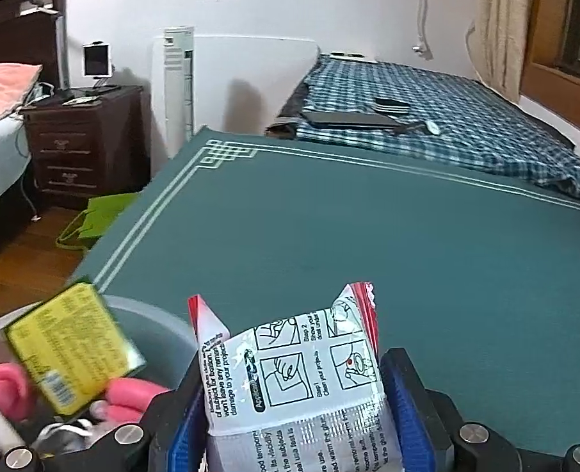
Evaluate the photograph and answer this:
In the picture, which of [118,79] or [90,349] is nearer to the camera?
[90,349]

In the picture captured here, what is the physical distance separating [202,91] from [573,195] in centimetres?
159.7

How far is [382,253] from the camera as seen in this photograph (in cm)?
35.5

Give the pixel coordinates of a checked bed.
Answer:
(472,109)

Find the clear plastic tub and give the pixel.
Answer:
[148,314]

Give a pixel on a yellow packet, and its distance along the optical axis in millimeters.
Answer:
[71,349], 190 millimeters

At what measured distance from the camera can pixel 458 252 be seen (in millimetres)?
363

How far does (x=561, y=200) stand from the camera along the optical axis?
1.589 ft

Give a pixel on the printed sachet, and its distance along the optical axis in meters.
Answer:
(301, 394), 0.095 meters

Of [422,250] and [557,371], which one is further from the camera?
[422,250]

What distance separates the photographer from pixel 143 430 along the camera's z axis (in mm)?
75

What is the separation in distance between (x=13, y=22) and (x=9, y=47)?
0.508ft

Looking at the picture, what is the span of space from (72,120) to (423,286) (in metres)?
1.672

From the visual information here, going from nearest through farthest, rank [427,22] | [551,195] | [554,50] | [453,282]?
[453,282]
[551,195]
[554,50]
[427,22]

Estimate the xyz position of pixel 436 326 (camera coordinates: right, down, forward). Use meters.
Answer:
(0.112, 0.069, 0.282)

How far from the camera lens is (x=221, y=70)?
165.0 centimetres

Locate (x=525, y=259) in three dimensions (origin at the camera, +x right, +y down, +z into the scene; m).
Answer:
(0.245, 0.022, 0.359)

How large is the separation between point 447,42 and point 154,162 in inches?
59.22

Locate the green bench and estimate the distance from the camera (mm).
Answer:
(429,241), 376 mm

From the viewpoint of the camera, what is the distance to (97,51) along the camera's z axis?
5.062ft

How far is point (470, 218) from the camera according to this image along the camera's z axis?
0.416 metres

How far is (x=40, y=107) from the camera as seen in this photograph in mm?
1501
